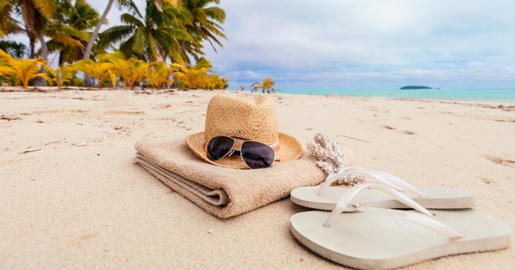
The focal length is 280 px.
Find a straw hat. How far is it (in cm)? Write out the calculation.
Position in the image: (244, 126)
Endpoints: (188, 136), (299, 142)
Size in pixels = √((299 − 188)² + (142 − 136)²) = 111 px
Physical size ≈ 24.3 cm
Distance = focal length × physical size / size in pixels = 280 × 24.3 / 111 = 61.3 cm
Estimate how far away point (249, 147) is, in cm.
56.0
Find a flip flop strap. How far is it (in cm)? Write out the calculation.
Position in the image: (393, 213)
Endpoints: (339, 201), (463, 234)
Size in pixels = √((463 − 339)² + (234 − 201)²) = 128 px
Physical size ≈ 15.7 cm
Distance = focal length × physical size / size in pixels = 280 × 15.7 / 128 = 34.3 cm
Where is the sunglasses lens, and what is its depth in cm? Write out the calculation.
Position in the image: (257, 154)
Endpoints: (241, 148), (273, 161)
Size in pixels = √((273 − 241)² + (161 − 148)²) = 35 px
Physical size ≈ 6.8 cm
Distance = focal length × physical size / size in pixels = 280 × 6.8 / 35 = 54.4 cm
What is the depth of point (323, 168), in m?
0.56
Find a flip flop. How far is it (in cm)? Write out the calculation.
Position in the image: (379, 197)
Endpoints: (291, 190), (477, 198)
Size in pixels = √((477 − 291)² + (198 − 190)²) = 186 px
Physical size ≈ 29.2 cm
Distance = focal length × physical size / size in pixels = 280 × 29.2 / 186 = 44.0 cm
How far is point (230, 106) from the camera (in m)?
0.59
